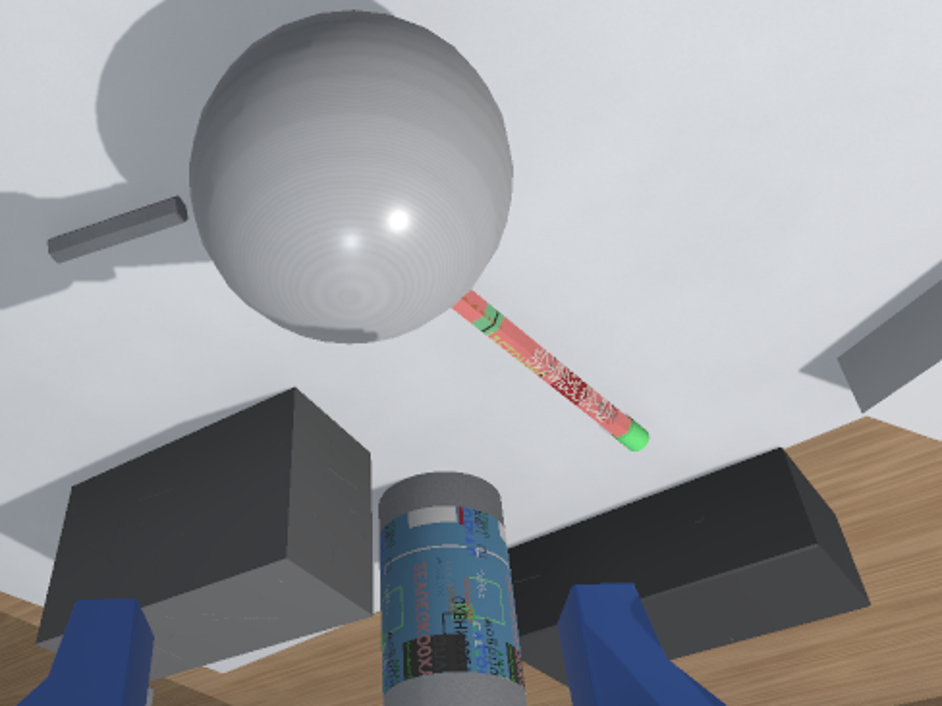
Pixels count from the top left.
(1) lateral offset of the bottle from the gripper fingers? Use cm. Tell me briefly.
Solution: 3.4 cm to the right, more or less.
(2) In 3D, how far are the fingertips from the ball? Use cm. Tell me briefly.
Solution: I estimate 7.4 cm.
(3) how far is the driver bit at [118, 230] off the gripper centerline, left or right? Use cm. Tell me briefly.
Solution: It comes to 5.8 cm to the left.
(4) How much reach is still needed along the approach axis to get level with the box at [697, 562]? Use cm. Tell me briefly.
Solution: Around 9.2 cm to go.
